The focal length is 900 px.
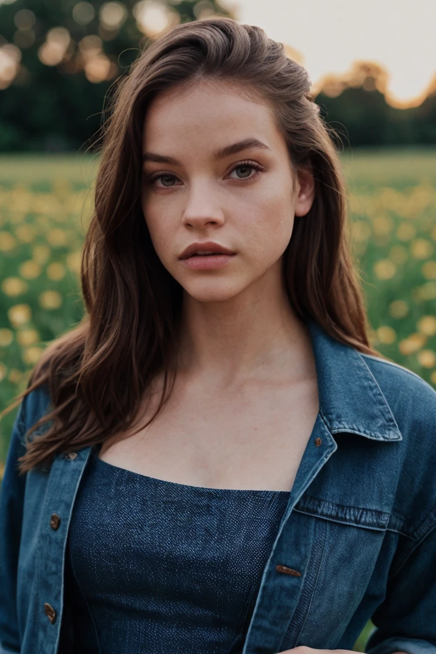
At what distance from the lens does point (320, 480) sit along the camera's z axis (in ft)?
4.42

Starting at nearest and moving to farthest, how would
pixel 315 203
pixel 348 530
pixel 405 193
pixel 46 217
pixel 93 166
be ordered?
1. pixel 348 530
2. pixel 315 203
3. pixel 46 217
4. pixel 405 193
5. pixel 93 166

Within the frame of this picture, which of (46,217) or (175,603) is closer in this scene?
(175,603)

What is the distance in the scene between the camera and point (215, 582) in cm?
131

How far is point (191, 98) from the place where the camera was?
1.38 m

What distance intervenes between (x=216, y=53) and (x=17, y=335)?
3.02 metres

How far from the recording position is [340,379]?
1453mm

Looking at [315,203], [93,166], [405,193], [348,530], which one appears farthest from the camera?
[93,166]

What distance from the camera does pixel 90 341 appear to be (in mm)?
1612

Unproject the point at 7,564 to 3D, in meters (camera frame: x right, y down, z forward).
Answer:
(-0.39, 0.44, 1.65)

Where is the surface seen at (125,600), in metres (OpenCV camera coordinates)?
(-0.14, 0.42, 1.38)

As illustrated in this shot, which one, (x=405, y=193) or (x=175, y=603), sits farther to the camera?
(x=405, y=193)

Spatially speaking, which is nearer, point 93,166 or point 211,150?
point 211,150

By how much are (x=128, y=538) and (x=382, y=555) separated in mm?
400

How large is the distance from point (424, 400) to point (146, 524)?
485 mm

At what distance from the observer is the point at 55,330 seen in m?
4.63

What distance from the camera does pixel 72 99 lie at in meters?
44.8

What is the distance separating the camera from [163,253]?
143 centimetres

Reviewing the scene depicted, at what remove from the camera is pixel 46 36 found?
161 feet

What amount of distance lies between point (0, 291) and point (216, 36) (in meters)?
4.55

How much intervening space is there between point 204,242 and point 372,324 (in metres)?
3.32

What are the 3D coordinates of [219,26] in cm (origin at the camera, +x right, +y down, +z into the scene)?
(0, -48, 145)

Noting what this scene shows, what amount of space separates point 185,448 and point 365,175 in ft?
45.9
